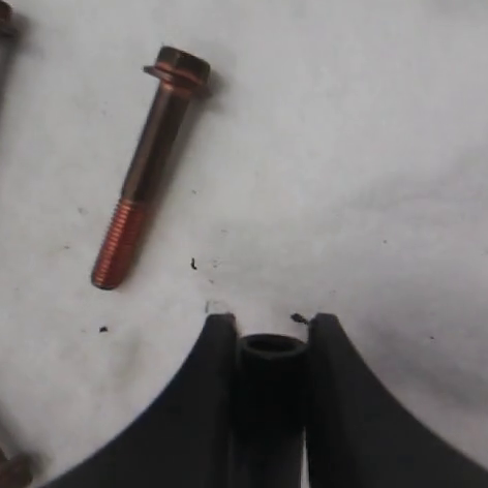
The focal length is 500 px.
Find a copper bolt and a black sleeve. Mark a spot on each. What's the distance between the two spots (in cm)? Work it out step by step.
Copper bolt: pixel (152, 162), depth ≈ 15.2 cm
Black sleeve: pixel (270, 385), depth ≈ 10.1 cm
Gap across the image ≈ 6.1 cm
Depth gap = 15.2 − 10.1 = 5.1 cm
Distance = √(gap across the image² + depth gap²) = √(6.1² + 5.1²) = 8.0 cm
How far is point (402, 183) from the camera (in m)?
0.150
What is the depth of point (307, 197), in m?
0.154
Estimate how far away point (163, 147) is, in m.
0.152
